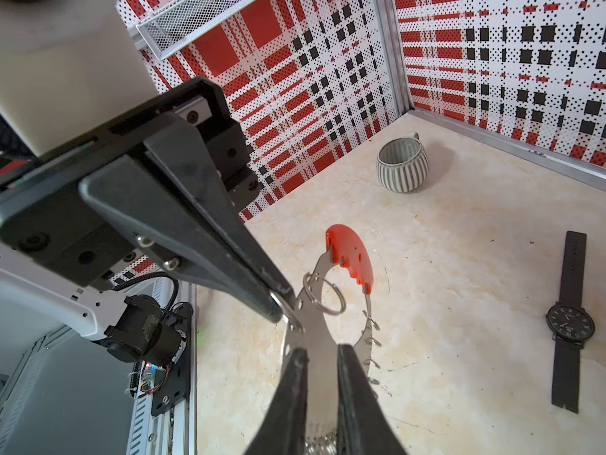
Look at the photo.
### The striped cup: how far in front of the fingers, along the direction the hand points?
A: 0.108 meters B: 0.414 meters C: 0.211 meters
B

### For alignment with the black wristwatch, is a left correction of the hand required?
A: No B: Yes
A

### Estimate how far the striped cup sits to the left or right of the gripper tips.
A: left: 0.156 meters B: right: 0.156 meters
B

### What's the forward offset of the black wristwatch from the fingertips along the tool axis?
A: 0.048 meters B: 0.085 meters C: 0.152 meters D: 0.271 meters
C

